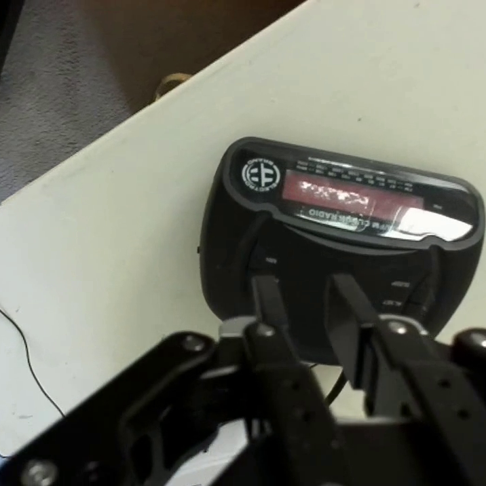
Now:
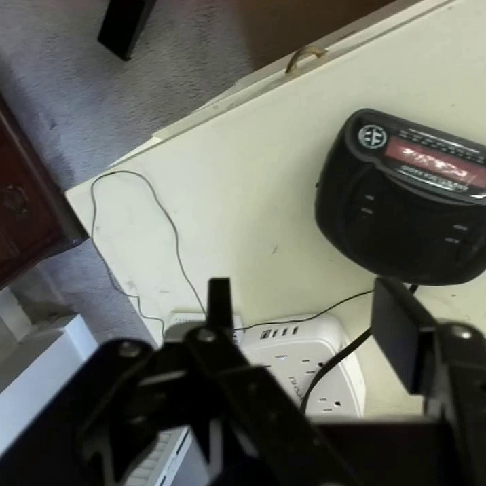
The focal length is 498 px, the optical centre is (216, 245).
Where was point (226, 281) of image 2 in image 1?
moved
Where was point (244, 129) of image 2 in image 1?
[87, 186]
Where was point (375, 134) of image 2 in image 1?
[264, 171]
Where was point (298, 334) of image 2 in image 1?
[211, 452]
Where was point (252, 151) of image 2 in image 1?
[104, 213]
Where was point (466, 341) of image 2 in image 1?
on the gripper
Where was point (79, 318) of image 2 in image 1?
out of view
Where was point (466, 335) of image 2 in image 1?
on the gripper
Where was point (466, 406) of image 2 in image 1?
on the gripper
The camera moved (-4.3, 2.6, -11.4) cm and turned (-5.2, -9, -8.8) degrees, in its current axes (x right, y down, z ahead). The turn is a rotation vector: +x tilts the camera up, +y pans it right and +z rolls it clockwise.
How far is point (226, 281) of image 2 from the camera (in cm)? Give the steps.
Same point in image 1: it moved, so can't triangulate
Depth ≈ 16.0 cm
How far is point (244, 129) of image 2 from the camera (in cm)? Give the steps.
Same point in image 1: (87, 186)
Lens distortion: small
Without the rotation = (87, 186) rotated by (5.2, 9, 8.8) degrees = (180, 129)
Parallax in x = 180 - 244 = -64 px
Pixels from centre = 180 - 216 = -36 px
Depth = (focal length · move right - pixels from centre · move ahead) / parallax = (498 · (-4.3) - (-36) · (-11.4)) / (-64) = (-2141.4 - 410.4) / (-64) = -2551.8 / (-64) = 39.9 cm
